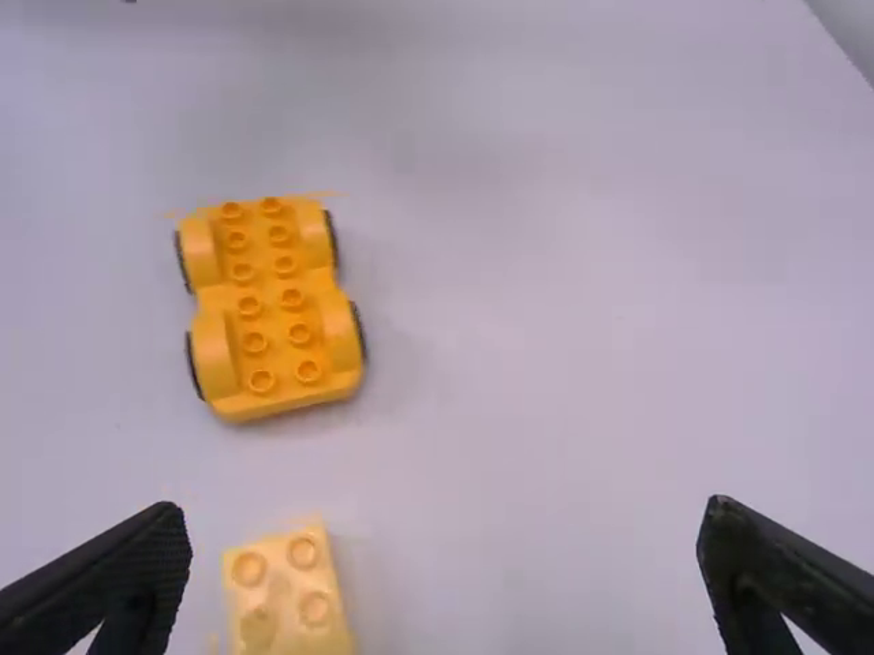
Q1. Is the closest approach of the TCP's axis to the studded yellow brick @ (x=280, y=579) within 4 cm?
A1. no

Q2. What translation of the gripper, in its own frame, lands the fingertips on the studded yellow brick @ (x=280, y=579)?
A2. left: 4.8 cm, then down: 6.3 cm, then forward: 4.1 cm

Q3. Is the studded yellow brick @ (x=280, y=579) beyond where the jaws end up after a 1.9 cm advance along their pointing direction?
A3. yes

